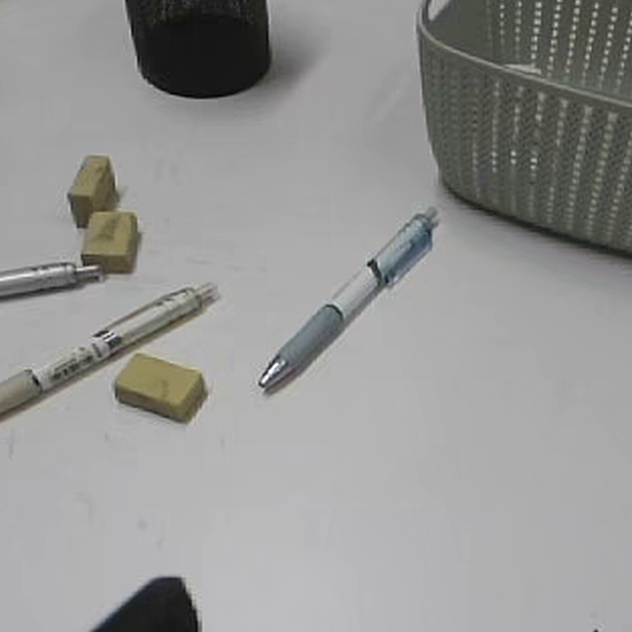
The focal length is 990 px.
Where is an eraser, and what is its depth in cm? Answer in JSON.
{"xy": [162, 386], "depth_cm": 42.3}
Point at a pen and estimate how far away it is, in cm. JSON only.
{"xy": [184, 303], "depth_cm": 46.1}
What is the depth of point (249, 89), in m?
0.583
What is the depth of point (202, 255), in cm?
49.2
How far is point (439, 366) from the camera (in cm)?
45.8
